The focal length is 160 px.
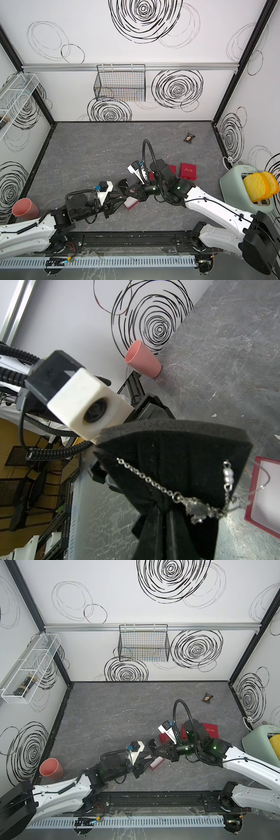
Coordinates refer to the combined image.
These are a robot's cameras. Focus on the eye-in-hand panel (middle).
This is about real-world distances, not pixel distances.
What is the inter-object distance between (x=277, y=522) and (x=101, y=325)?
0.66 metres

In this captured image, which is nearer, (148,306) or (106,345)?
(148,306)

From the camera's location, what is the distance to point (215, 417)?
0.30 metres

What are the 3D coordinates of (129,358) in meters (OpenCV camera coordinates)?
(-0.029, -0.185, 0.514)

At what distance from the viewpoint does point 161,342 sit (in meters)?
0.63

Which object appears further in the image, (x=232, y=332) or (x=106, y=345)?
(x=106, y=345)

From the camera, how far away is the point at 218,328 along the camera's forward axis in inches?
14.89

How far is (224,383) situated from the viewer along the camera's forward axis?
0.31 meters

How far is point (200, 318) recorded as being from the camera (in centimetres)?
45.6

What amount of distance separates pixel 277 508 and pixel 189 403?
248 millimetres

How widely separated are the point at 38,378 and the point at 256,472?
0.894 feet

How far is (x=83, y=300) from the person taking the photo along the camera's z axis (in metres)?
0.52

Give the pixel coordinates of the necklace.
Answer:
(196, 508)

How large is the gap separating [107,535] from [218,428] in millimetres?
484

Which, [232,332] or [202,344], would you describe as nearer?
[232,332]

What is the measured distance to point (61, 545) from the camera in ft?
1.94

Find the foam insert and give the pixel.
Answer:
(187, 454)

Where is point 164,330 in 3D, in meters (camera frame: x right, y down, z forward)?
(0.098, -0.329, 0.605)

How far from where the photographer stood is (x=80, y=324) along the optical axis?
0.56 meters
